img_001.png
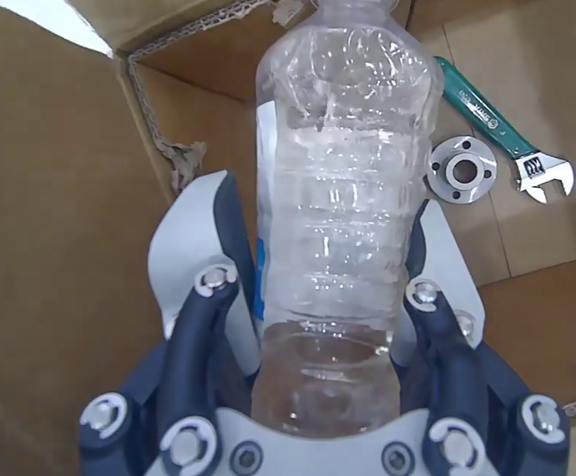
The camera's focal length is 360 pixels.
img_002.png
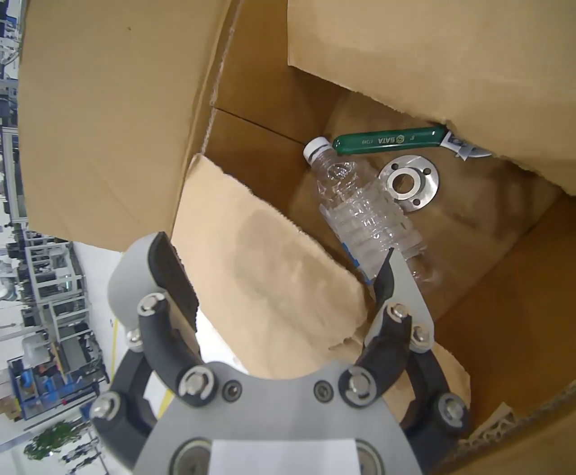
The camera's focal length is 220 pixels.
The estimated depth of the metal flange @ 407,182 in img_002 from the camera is 22 cm.
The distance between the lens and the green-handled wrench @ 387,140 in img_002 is 21 cm.
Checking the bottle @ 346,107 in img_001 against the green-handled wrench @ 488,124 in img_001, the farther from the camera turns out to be the green-handled wrench.
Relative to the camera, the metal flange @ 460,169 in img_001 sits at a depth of 28 cm.
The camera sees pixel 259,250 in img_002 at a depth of 14 cm.
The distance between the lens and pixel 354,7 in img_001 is 11 cm.
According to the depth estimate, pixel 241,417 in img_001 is 7 cm from the camera.
